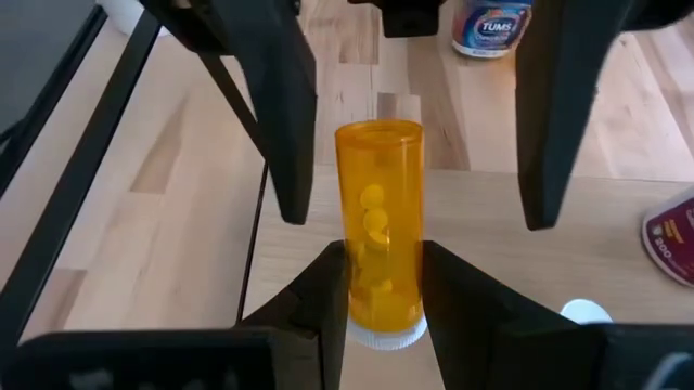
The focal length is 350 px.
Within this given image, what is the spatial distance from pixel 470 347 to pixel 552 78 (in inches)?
2.24

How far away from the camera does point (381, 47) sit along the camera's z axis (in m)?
0.38

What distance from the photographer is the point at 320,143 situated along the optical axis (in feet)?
1.05

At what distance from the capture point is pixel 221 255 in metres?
0.27

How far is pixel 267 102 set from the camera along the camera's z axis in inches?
3.18

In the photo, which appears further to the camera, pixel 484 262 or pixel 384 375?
pixel 484 262

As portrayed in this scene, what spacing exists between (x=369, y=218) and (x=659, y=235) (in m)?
0.24

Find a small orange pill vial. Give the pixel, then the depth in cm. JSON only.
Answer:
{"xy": [378, 221], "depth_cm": 9.2}

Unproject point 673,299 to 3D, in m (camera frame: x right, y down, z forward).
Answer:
(0.204, 0.066, 0.221)

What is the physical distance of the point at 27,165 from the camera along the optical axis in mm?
298

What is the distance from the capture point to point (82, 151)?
1.003 ft

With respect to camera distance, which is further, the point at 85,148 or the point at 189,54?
the point at 189,54

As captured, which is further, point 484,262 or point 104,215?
point 104,215

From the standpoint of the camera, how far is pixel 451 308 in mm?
76

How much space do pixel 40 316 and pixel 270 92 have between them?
0.929 ft

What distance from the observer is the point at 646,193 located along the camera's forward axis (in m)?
0.26

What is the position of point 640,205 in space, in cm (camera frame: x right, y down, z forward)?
(20.9, 0.7, 25.3)

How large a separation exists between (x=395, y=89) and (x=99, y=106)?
285 millimetres
